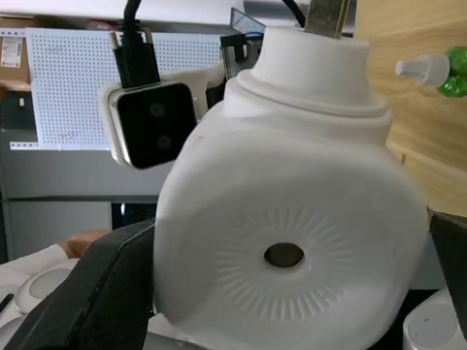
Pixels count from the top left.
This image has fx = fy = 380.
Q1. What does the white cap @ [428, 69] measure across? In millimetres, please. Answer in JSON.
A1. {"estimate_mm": 24}

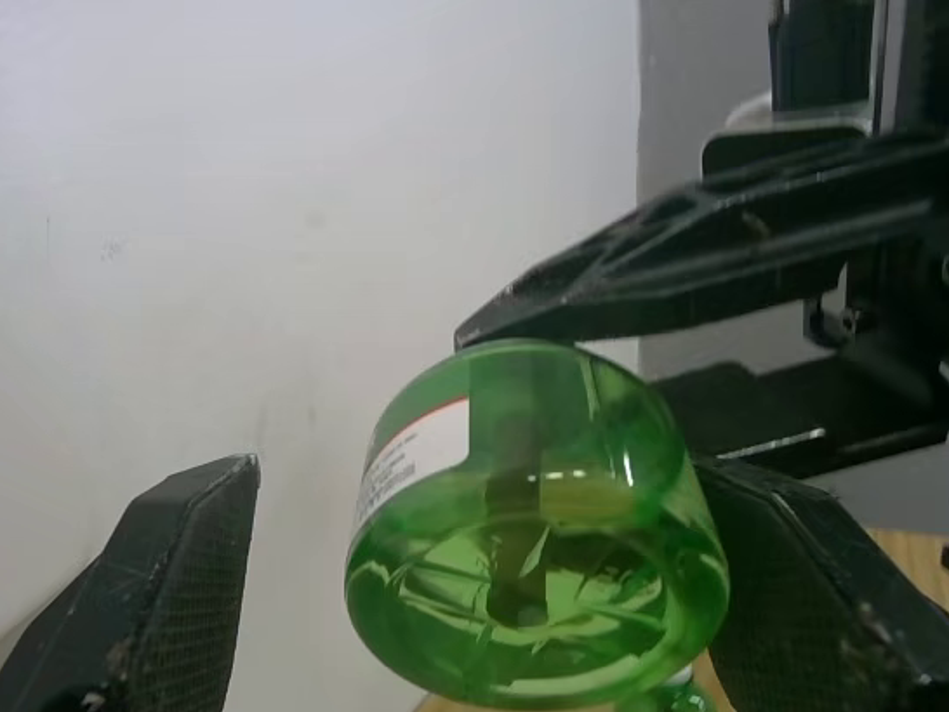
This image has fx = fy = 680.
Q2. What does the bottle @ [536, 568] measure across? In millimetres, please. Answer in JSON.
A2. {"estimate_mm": 42}

